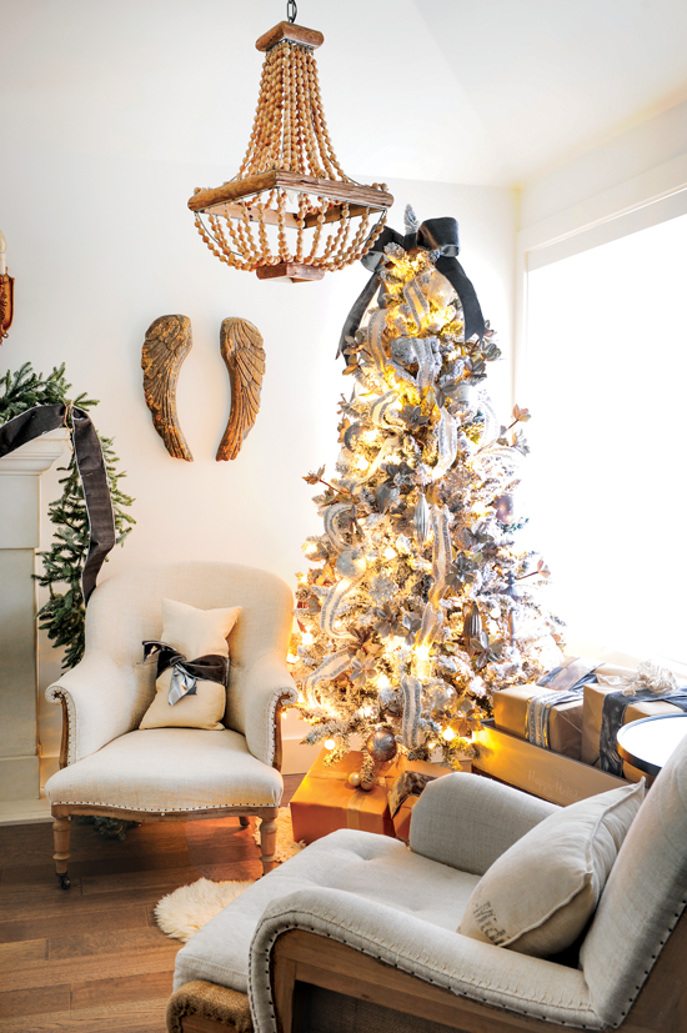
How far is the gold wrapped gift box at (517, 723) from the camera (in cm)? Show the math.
Edges: (494, 721), (581, 721)
Actual span ≈ 27.0 cm
Span in pixels = 581 - 494 = 87 px
Focal length ≈ 790 px
Distance from the camera = focal length · actual span / span in pixels = 790 · 27.0 / 87 = 245.2 cm
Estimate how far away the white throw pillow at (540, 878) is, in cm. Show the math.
Edges: (612, 789), (537, 957)
Actual span ≈ 28.9 cm
Span in pixels = √((612 - 537)² + (957 - 789)²) = 184 px
Distance from the camera = focal length · actual span / span in pixels = 790 · 28.9 / 184 = 124.1 cm
